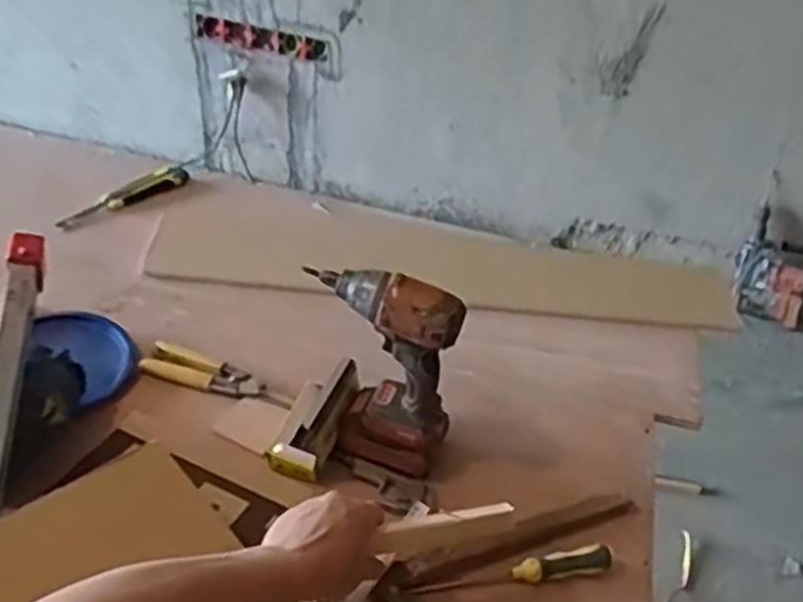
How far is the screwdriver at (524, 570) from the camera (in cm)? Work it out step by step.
Opposite edges: (412, 592), (612, 552)
Actual size parallel to the image plane ≈ 21.8 cm
Size in the image = √((612 − 412)² + (592 − 552)²) = 204 px
Focal length ≈ 760 px
Distance = focal length × actual size ÷ size in the image = 760 × 21.8 ÷ 204 = 81.2 cm
